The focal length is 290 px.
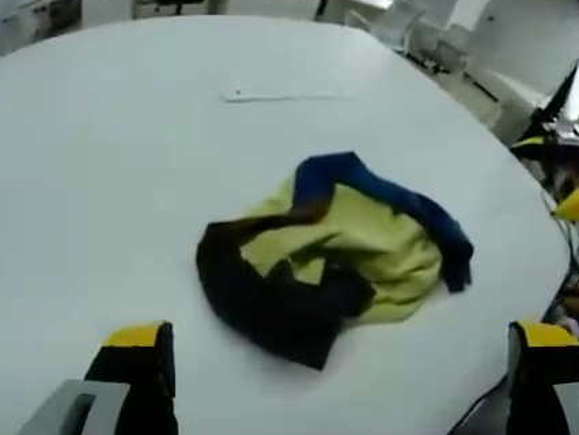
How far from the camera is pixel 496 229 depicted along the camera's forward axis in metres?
0.413

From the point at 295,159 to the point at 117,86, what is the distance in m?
0.390

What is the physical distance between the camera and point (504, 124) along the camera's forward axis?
1.943 metres

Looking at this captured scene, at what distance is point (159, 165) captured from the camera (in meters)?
0.351

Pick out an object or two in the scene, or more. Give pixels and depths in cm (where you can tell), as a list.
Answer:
- crumpled garment (328, 249): 27.8 cm
- big white table (42, 157)
- thin pale strip (284, 94): 52.2 cm

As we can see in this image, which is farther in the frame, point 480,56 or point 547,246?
point 480,56

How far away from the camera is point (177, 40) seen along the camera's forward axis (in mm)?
615

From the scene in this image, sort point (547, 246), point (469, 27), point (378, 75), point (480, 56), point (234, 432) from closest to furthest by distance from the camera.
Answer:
point (234, 432)
point (547, 246)
point (378, 75)
point (469, 27)
point (480, 56)

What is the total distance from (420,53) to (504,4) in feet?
7.656

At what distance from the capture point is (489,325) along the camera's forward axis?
29.1 centimetres

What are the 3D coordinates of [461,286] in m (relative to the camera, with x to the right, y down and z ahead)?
(0.218, 0.092, 0.316)

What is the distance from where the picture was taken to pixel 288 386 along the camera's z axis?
0.737 ft

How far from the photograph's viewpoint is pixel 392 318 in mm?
278

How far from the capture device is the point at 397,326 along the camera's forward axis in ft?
0.910

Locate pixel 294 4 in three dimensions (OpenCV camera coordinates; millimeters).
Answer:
(-40, -1758, 1931)

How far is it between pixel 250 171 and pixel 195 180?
75mm

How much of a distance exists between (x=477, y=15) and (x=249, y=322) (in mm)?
4961

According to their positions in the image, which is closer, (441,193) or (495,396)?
(495,396)
